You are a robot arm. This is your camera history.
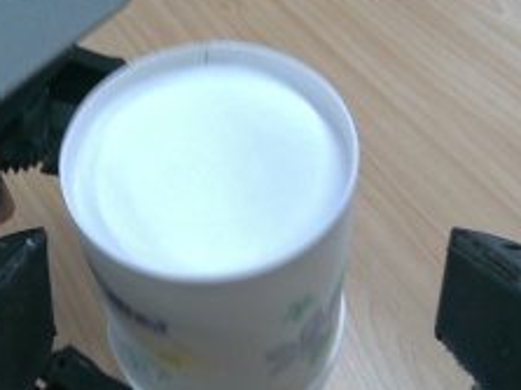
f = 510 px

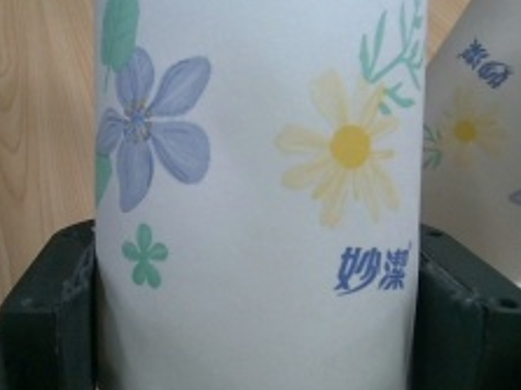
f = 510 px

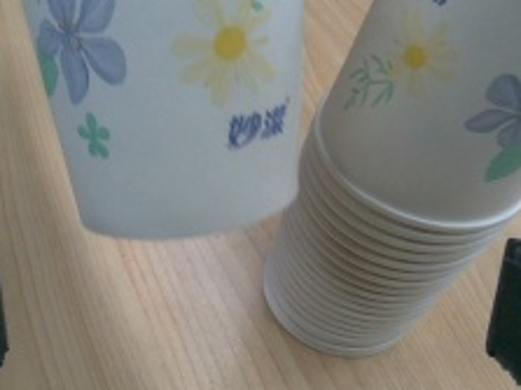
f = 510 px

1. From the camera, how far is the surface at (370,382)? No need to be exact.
Approx. 9 in.
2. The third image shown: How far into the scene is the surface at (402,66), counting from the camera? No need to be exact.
Approx. 5 in.
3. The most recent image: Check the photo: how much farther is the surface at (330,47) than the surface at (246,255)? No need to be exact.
Approx. 5 in.
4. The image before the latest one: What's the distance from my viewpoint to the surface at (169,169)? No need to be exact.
Approx. 3 in.
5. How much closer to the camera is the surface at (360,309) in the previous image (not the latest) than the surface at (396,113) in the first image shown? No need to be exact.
11 in.
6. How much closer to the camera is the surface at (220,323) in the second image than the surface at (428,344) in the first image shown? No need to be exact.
7 in.
